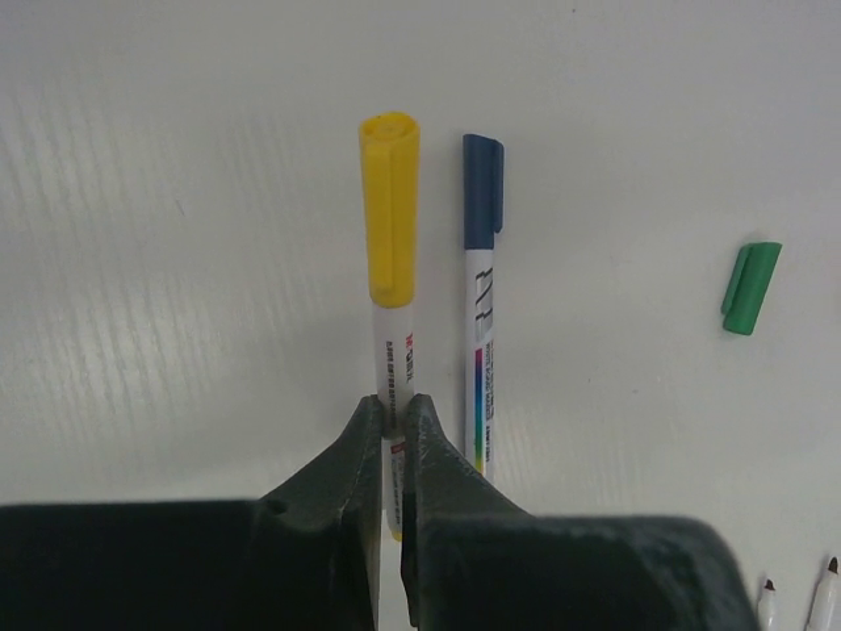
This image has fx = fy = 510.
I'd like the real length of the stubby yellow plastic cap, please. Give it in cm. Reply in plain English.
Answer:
4.1 centimeters or so.
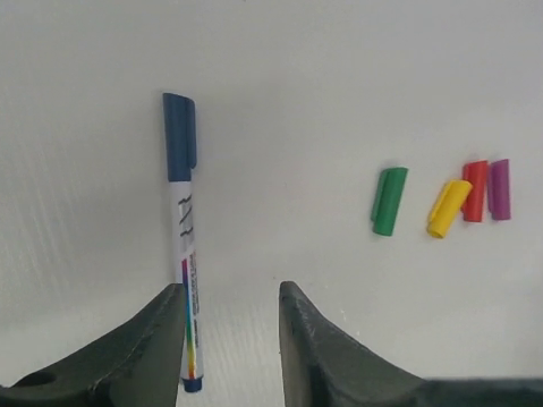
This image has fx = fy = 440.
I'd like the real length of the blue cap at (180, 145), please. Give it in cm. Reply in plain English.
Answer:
3.9 centimeters or so.
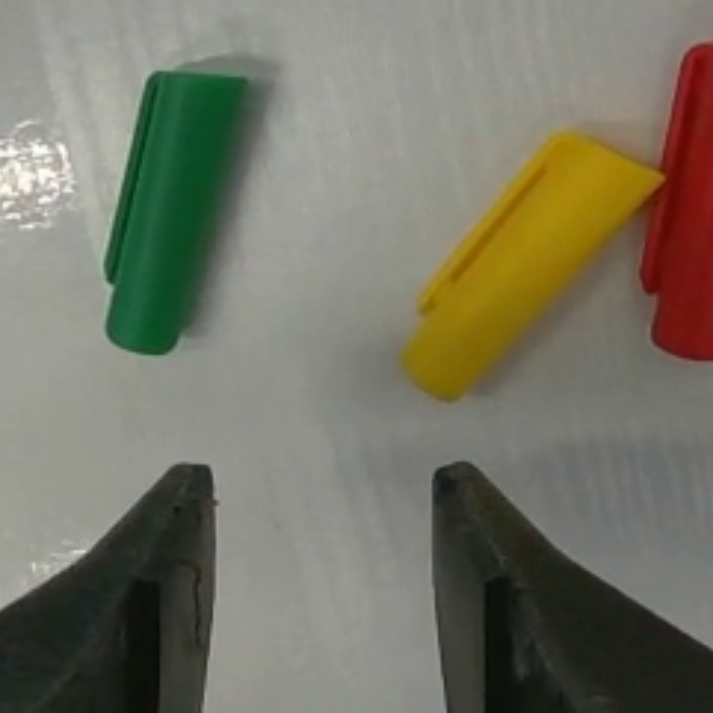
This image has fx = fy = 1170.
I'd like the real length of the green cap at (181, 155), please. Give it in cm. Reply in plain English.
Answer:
4.0 centimeters or so.
